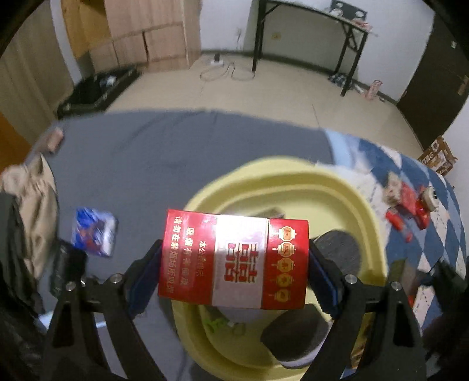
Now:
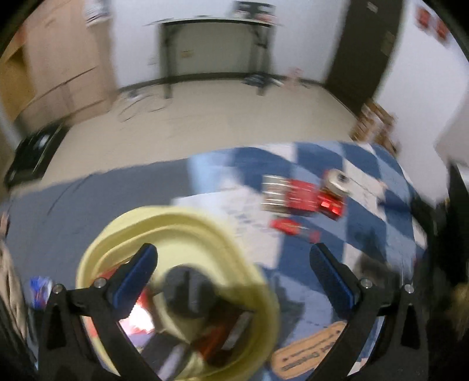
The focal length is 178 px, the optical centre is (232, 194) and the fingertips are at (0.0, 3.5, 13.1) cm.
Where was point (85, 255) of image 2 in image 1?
[204, 193]
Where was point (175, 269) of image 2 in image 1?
[335, 232]
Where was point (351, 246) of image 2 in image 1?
[424, 256]
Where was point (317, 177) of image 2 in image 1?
[413, 187]
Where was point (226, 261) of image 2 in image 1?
[362, 238]
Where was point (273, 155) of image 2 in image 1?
[387, 156]
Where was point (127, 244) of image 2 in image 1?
[267, 193]
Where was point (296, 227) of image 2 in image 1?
[400, 224]
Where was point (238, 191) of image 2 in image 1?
[367, 176]
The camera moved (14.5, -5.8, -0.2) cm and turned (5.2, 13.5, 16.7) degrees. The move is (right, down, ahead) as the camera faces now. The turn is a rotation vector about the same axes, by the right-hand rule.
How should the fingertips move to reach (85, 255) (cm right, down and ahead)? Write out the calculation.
Same point in image 1: (204, 193)
Lens distortion: too large to triangulate
Estimated depth ~ 17.7 cm
Right of the camera ~ -21.0 cm
Down from the camera ~ 8.6 cm
From the fingertips = (right, down, depth) - fingertips = (-21.0, 8.6, 17.7) - (0.0, 3.5, 13.1) = (-21.0, 5.1, 4.6) cm
Would the fingertips close on that exact spot? no
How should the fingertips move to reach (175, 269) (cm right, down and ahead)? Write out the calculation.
Same point in image 1: (335, 232)
Lens distortion: too large to triangulate
Estimated depth ~ 18.4 cm
Right of the camera ~ -6.6 cm
Down from the camera ~ 8.5 cm
From the fingertips = (right, down, depth) - fingertips = (-6.6, 8.5, 18.4) - (0.0, 3.5, 13.1) = (-6.6, 5.0, 5.3) cm
Would the fingertips close on that exact spot? no
